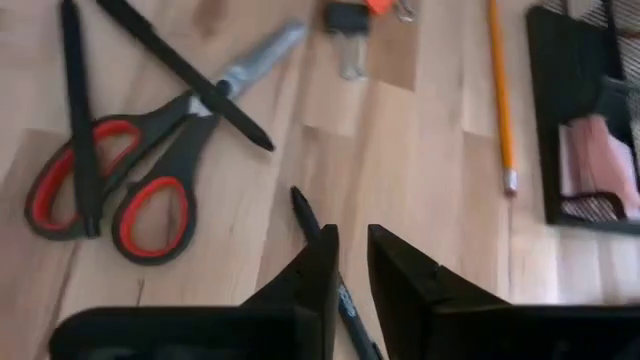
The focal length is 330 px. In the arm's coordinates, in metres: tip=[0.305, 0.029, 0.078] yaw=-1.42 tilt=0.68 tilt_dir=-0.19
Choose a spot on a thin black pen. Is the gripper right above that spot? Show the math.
Thin black pen: pixel (312, 222)
Going straight down, the gripper lands at: (305, 251)
Offset right in the picture ~ 0.004 m
Offset up in the picture ~ 0.017 m
Picture right, in the arm's axes = (cos(yaw), sin(yaw)) = (cos(-1.42), sin(-1.42)) = (0.150, -0.989)
Picture up, in the arm's axes = (-sin(yaw), cos(yaw)) = (0.989, 0.150)
Move = offset right * picture right + offset up * picture up = 0.004 * (0.150, -0.989) + 0.017 * (0.989, 0.150) = (0.017, -0.001) m
New position = tip + move = (0.305, 0.029) + (0.017, -0.001) = (0.322, 0.028) m
Length of the move = sqrt(0.017**2 + (-0.001)**2) = 0.017 m
Lined up (within 0.02 m)? 0.017 < 0.02, so yes
